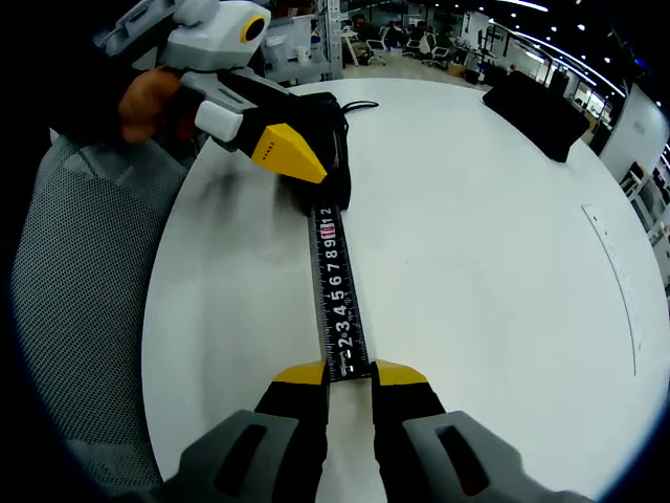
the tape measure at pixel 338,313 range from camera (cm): 12.6
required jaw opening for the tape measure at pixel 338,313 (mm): 24
